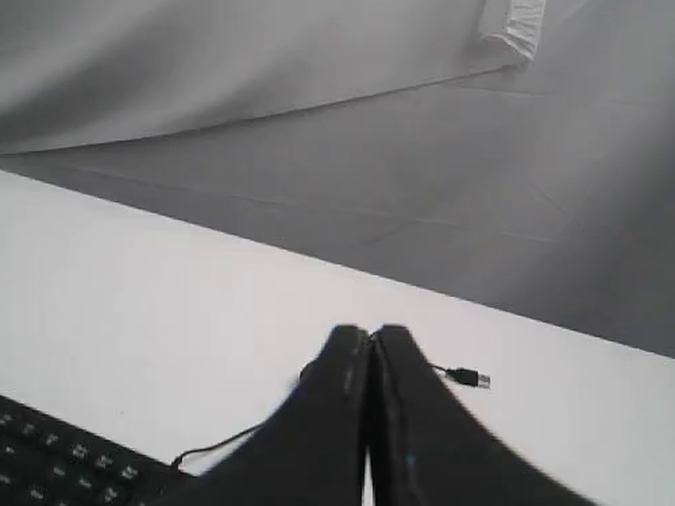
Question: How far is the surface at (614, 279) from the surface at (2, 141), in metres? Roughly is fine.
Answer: around 1.15 metres

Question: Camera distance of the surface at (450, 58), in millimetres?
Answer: around 1006 millimetres

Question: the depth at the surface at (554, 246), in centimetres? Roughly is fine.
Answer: around 108 centimetres

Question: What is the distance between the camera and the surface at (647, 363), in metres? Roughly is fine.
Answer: around 0.67 metres

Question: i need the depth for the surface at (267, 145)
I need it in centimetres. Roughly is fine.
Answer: around 116 centimetres

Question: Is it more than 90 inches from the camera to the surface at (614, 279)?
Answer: no

